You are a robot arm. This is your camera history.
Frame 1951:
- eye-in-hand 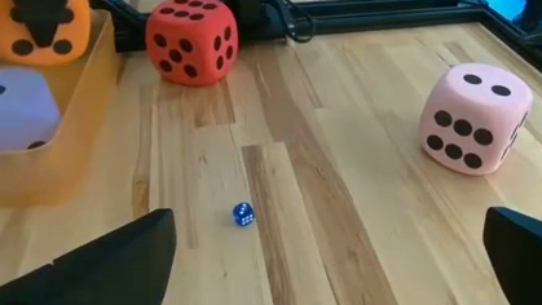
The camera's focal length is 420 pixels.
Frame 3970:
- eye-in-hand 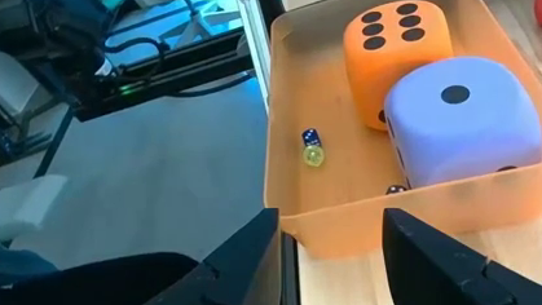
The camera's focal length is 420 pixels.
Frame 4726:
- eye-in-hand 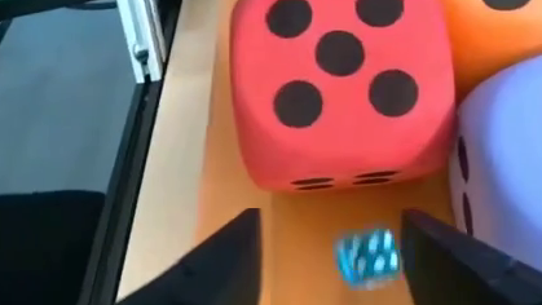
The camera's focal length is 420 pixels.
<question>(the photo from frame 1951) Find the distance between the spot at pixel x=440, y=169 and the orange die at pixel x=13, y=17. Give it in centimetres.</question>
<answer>approximately 40.5 centimeters</answer>
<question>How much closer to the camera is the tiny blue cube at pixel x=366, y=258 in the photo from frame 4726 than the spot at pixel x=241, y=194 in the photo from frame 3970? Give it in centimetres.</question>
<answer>140.1 centimeters</answer>
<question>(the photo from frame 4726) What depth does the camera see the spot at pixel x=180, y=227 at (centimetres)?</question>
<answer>approximately 23.3 centimeters</answer>
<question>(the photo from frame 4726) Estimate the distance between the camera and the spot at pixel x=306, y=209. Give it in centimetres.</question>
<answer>approximately 21.4 centimeters</answer>
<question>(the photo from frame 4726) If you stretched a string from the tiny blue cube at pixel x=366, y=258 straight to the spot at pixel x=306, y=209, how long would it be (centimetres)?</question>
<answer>approximately 8.8 centimeters</answer>
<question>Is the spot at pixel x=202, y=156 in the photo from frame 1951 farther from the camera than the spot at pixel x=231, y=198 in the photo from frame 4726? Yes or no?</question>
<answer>yes</answer>
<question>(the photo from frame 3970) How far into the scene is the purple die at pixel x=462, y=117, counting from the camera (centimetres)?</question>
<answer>approximately 23.6 centimeters</answer>
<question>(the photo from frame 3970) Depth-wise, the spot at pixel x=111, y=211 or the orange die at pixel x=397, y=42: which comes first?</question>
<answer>the orange die at pixel x=397, y=42</answer>
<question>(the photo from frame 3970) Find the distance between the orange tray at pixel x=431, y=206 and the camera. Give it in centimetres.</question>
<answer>approximately 24.6 centimeters</answer>
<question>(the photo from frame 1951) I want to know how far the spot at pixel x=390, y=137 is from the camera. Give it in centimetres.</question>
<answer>approximately 43.3 centimeters</answer>
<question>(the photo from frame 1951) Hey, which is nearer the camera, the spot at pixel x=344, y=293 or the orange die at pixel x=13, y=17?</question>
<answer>the spot at pixel x=344, y=293</answer>
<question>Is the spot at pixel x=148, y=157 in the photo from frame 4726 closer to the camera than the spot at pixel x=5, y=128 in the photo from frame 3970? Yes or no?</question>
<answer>yes</answer>
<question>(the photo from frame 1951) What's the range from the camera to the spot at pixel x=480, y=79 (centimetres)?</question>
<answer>approximately 37.0 centimeters</answer>
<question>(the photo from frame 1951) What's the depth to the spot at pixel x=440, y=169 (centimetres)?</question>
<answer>approximately 39.6 centimeters</answer>
